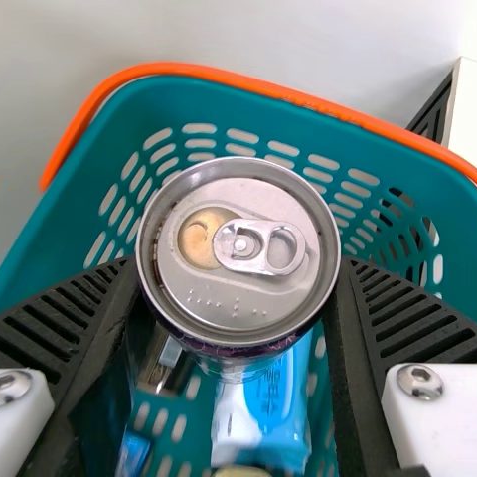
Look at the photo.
**the purple can how wide**
~56 mm

**What's nearer the camera in this picture, the basket or the purple can?**
the purple can

**Between the basket at (424, 190) and the purple can at (244, 296), what's the distance?**
~225 mm

